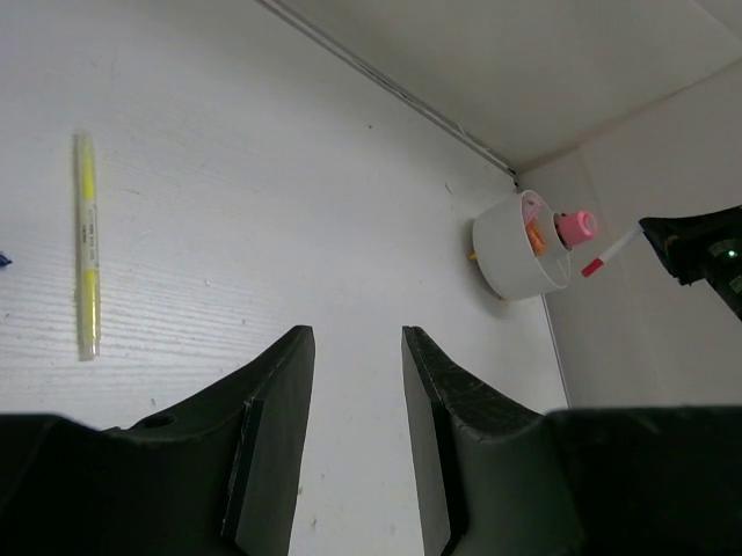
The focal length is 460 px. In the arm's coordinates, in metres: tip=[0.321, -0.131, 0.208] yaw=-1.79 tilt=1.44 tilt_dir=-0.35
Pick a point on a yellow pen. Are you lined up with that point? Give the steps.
Yellow pen: at (85, 243)
Where the gripper would land if it went straight down: (130, 422)
Offset right in the image ~ -0.054 m
Offset up in the image ~ 0.101 m
Image right, in the arm's axes = (cos(yaw), sin(yaw)) = (cos(-1.79), sin(-1.79)) = (-0.217, -0.976)
Image up, in the arm's axes = (-sin(yaw), cos(yaw)) = (0.976, -0.217)
Move = offset right * image right + offset up * image up = -0.054 * (-0.217, -0.976) + 0.101 * (0.976, -0.217) = (0.110, 0.031) m
Target = tip + move = (0.321, -0.131) + (0.110, 0.031) = (0.431, -0.100) m
Length of the move = sqrt(0.110**2 + 0.031**2) = 0.114 m
Lined up (within 0.02 m)? 0.114 >= 0.02, so no
